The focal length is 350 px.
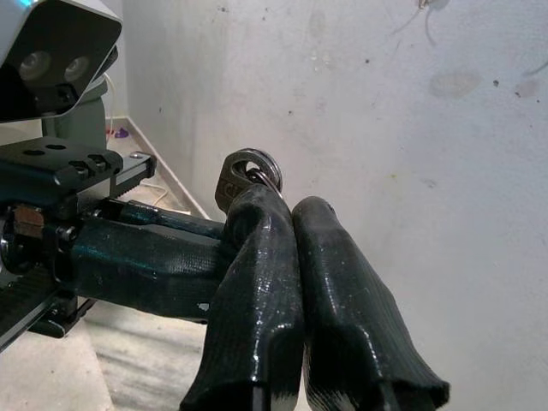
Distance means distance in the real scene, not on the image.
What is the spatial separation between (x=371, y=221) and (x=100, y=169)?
662 mm

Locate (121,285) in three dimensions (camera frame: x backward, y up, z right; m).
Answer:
(-0.103, -0.025, -0.046)

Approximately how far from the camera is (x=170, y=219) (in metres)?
0.121

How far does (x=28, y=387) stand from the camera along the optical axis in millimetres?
831

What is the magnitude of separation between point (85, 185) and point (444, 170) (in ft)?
1.937

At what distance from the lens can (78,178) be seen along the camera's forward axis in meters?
0.107

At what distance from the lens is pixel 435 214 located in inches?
24.18

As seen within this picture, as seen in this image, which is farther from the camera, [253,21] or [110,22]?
[253,21]

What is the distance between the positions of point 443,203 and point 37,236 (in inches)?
24.15

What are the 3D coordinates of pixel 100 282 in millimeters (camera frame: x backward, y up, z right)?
(-103, -25, -53)

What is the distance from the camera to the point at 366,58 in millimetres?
667

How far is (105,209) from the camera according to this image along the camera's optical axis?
12.1 cm

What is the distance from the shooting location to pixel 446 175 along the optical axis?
586 mm

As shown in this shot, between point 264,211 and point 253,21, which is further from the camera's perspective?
point 253,21

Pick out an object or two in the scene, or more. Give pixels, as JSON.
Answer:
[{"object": "key ring", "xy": [248, 169]}]

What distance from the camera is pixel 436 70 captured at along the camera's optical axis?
568 mm

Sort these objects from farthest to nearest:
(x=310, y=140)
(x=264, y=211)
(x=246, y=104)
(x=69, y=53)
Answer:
(x=246, y=104), (x=310, y=140), (x=69, y=53), (x=264, y=211)
